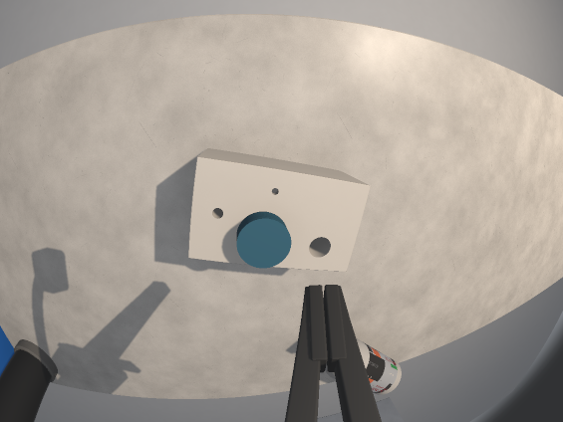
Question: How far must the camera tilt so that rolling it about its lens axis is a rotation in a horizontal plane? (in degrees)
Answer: approximately 21 degrees

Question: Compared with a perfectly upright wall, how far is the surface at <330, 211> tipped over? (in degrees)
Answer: approximately 90 degrees

